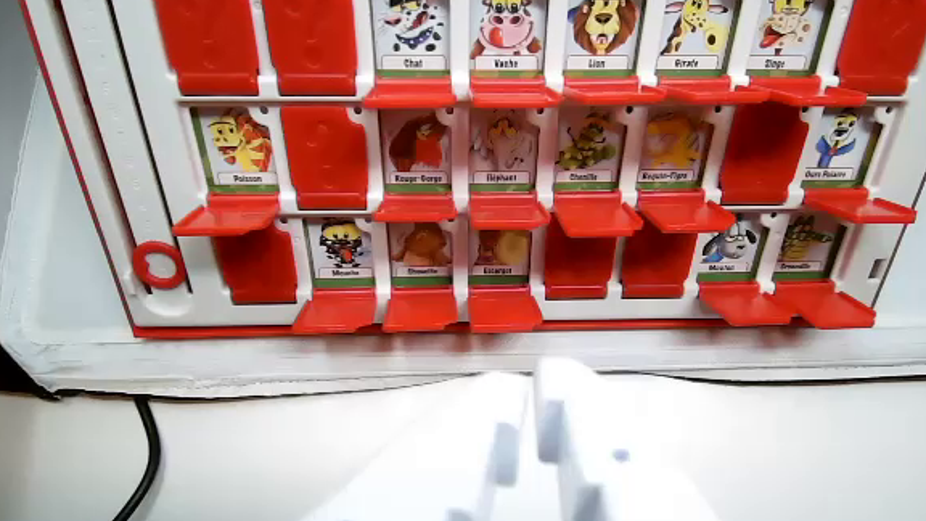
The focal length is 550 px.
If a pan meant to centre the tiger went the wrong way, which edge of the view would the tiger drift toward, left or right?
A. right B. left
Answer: A
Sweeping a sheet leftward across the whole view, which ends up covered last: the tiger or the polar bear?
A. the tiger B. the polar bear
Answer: A
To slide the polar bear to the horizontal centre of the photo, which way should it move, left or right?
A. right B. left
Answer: B
